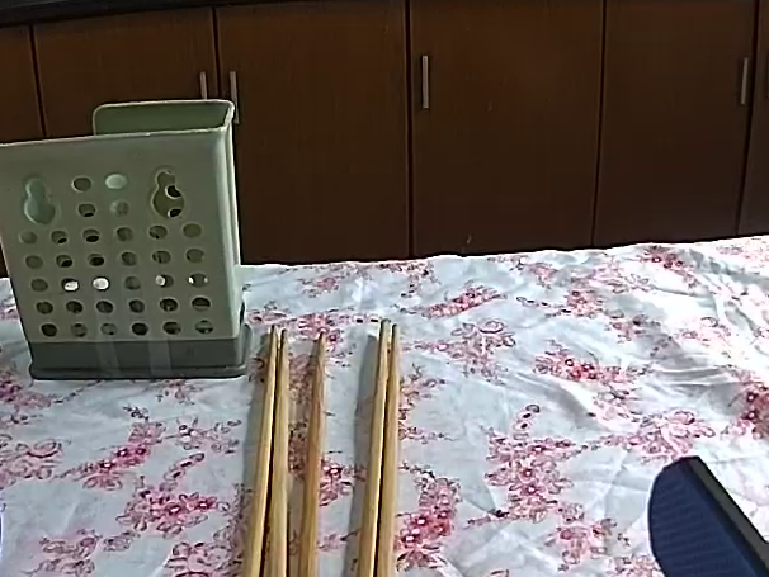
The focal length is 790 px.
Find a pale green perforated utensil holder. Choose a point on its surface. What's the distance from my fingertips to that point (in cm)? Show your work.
Where the fingertips would meet: pixel (332, 463), depth ~ 12.9 cm
Pale green perforated utensil holder: pixel (119, 221), depth ~ 39.9 cm
Forward = object depth - fingertip depth = 39.9 - 12.9 = 27.0 cm
Right of the fingertips ~ -10.8 cm
Down from the fingertips ~ -5.0 cm
Straight-line distance = sqrt(forward**2 + right**2 + down**2) = sqrt(27.0**2 + (-10.8)**2 + (-5.0)**2) = 29.5 cm
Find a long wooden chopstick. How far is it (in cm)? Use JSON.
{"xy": [387, 485], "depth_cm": 34.1}
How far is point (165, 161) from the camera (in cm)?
38.4
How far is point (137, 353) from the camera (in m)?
0.433
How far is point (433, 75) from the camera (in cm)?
155.2
